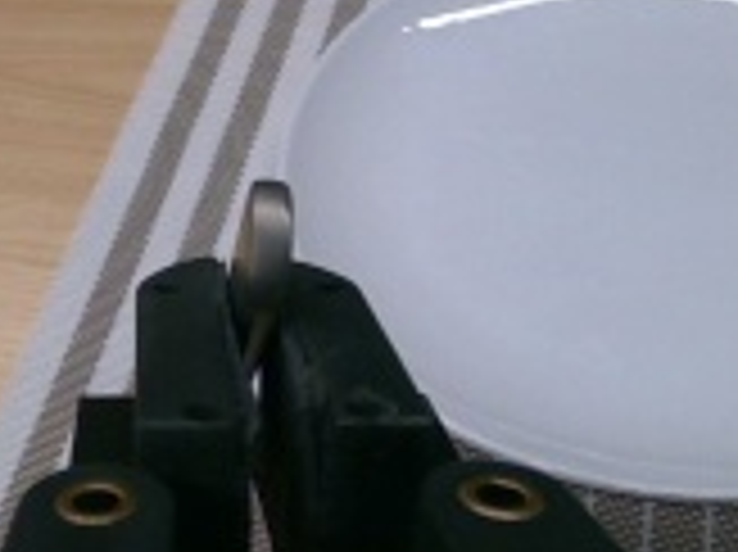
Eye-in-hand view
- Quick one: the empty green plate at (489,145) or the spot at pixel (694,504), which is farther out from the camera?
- This photo doesn't show any empty green plate.
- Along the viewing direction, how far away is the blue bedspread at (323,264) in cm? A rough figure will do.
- I can't spot any blue bedspread.
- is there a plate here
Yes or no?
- Yes
